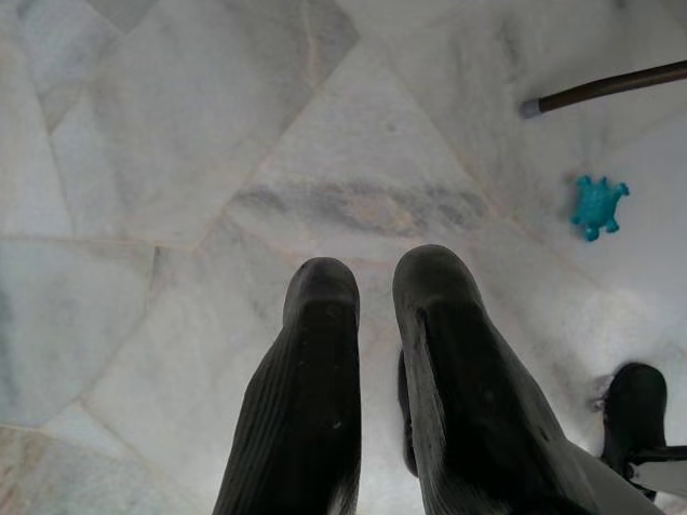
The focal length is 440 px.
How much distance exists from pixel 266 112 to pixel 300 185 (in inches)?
5.08

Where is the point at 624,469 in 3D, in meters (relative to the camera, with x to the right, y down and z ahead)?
(0.358, 0.270, 0.565)

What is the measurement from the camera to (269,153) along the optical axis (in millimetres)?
686

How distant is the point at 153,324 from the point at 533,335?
0.56 metres

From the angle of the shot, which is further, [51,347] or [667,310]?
[51,347]

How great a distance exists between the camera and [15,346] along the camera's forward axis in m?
0.71

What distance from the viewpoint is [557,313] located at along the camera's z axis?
2.021ft

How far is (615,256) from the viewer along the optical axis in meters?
0.61

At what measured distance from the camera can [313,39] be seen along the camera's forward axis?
69.4 centimetres

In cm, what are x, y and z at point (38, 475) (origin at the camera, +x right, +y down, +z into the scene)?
(-46.5, 33.3, 68.5)

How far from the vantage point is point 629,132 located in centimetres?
62.2

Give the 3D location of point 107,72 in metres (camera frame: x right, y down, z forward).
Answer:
(-0.390, -0.305, 0.738)

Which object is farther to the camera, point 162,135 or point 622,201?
point 162,135

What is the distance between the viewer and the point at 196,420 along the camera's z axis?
2.176 ft

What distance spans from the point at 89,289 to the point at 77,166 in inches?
7.96

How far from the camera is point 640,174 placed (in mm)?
615

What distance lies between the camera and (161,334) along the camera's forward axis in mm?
679

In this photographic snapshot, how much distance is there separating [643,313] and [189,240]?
0.66 m

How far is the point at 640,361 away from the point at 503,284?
20.5cm

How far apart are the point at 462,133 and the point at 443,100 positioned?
2.26 inches
